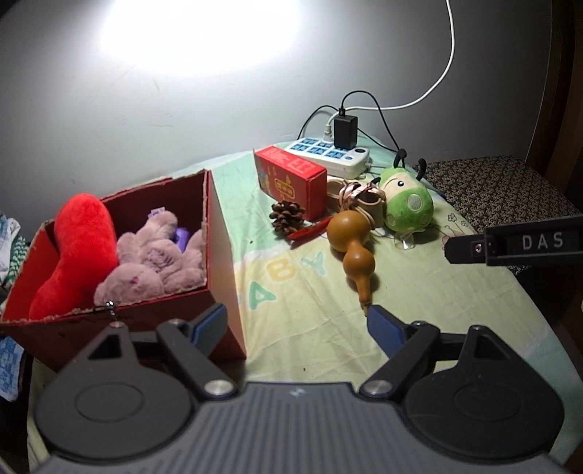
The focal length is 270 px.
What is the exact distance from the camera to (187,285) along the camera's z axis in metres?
0.240

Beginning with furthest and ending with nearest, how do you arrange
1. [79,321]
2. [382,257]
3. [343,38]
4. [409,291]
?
[343,38], [382,257], [409,291], [79,321]

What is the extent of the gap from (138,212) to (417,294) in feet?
1.258

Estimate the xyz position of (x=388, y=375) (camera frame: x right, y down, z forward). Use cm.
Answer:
(2.4, 3.6, 6.5)

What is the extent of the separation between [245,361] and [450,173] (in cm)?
78.3

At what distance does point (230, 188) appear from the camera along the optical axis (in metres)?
0.502

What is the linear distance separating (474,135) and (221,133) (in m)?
0.826

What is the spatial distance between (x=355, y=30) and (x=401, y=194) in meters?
0.433

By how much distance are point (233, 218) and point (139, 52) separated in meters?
0.410

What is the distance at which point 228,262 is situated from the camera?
0.321m

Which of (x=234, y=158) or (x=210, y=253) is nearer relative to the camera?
(x=210, y=253)

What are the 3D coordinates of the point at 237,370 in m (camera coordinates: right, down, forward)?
(-0.065, 0.133, 0.256)

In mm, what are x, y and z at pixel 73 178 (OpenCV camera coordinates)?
(-559, -159, 477)

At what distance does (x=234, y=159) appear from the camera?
57.8 cm

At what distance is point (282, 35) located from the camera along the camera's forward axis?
0.445 m

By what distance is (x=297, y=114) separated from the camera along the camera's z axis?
57.9 cm

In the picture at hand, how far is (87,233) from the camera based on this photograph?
0.749 ft

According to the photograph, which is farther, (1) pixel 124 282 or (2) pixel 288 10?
(2) pixel 288 10

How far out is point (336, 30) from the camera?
1.514ft

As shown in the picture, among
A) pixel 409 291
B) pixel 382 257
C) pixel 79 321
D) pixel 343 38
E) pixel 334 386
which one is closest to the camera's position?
pixel 334 386

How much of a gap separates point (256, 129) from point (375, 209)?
366 millimetres

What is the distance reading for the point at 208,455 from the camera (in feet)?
0.120

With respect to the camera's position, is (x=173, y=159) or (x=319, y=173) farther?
(x=173, y=159)
